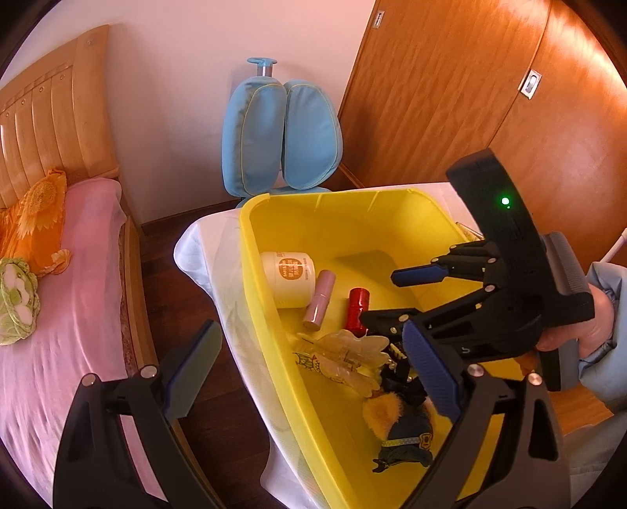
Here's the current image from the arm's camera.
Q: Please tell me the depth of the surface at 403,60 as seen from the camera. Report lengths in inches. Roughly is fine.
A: 26
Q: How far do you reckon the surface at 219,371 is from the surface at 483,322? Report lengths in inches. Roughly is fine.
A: 37
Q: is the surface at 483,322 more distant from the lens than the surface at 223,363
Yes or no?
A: no
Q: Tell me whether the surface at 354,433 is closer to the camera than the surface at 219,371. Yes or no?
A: yes
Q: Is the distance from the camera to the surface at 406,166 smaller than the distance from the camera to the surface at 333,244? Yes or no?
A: no
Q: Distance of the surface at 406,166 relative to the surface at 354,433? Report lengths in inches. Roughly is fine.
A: 37
